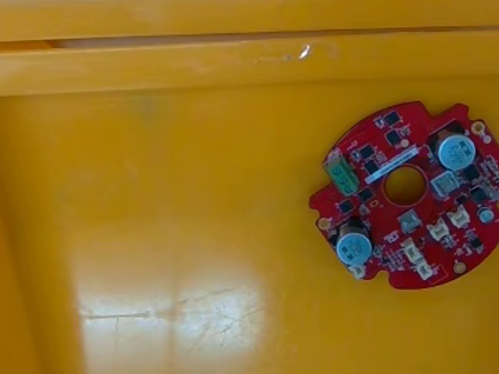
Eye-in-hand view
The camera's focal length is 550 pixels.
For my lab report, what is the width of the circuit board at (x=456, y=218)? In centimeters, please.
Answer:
9.0 cm
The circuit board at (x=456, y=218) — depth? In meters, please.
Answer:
0.256 m
